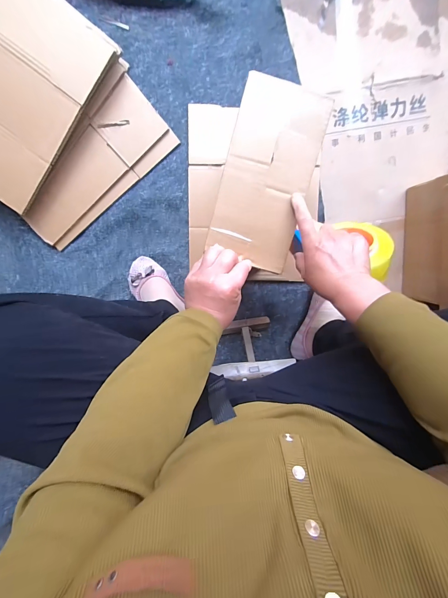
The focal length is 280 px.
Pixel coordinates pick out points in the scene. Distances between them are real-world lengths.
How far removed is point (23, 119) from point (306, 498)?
77.6 centimetres

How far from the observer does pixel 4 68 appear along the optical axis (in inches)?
21.41

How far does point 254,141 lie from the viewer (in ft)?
1.31

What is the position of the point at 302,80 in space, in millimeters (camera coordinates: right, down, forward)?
(176, -493, 627)

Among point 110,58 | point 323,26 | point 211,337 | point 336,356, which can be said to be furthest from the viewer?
point 323,26

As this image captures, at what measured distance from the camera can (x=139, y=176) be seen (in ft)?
2.10

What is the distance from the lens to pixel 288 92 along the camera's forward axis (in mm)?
394

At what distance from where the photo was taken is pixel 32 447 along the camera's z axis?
30.3 cm

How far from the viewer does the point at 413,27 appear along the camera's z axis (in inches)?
24.50

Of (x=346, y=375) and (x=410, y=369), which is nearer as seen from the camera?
(x=410, y=369)

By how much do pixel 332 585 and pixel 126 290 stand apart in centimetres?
64.3

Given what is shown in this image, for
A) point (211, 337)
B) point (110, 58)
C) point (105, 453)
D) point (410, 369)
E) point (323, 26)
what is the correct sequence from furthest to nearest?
point (323, 26), point (110, 58), point (211, 337), point (410, 369), point (105, 453)

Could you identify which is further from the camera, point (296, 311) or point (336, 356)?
point (296, 311)

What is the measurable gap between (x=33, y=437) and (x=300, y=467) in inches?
11.20

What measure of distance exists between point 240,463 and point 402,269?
2.257 ft

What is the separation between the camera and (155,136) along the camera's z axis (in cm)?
62.0

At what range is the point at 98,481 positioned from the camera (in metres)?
0.22

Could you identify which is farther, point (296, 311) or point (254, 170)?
point (296, 311)

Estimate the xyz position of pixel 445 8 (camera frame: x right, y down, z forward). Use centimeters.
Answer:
(49.3, -64.8, 62.0)

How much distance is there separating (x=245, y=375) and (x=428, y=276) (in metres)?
0.45

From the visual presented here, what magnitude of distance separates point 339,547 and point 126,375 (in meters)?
0.23

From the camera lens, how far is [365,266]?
0.36 m

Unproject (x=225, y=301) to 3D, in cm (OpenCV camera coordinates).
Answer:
(0.2, 0.4, 37.1)
